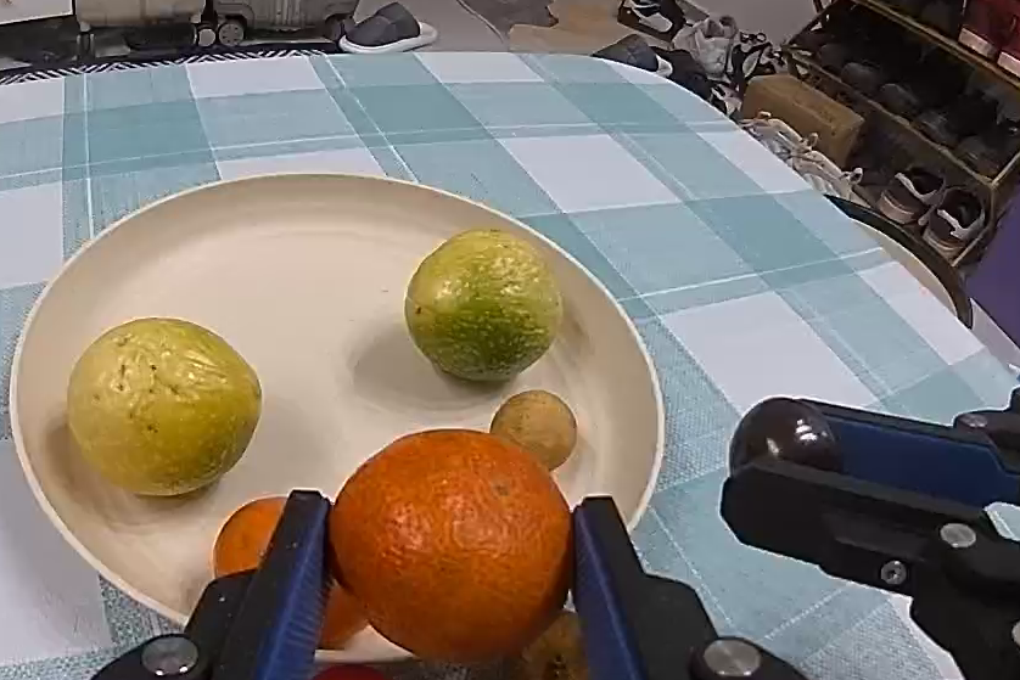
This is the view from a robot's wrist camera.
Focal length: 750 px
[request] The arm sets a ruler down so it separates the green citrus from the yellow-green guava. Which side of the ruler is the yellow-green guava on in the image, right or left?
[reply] Left.
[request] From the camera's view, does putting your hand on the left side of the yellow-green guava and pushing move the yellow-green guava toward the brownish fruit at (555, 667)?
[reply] Yes.
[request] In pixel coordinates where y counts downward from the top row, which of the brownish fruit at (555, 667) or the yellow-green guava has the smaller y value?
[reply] The yellow-green guava.
